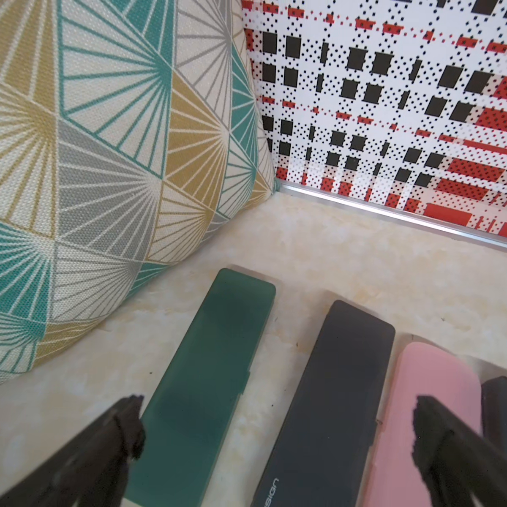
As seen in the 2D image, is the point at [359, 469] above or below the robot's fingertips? In the 2D image, the point at [359, 469] is below the robot's fingertips.
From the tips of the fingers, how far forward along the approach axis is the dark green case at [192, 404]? Something like 98mm.
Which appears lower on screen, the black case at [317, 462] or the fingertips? The black case at [317, 462] is lower in the shot.
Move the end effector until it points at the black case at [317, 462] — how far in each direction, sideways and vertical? Slide 33mm to the right and 148mm down.
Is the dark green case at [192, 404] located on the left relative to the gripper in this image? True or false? True.
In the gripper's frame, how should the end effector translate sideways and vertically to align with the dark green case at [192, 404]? You'd move 69mm to the left and 129mm down.
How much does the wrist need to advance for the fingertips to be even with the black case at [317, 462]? Estimated 65mm.
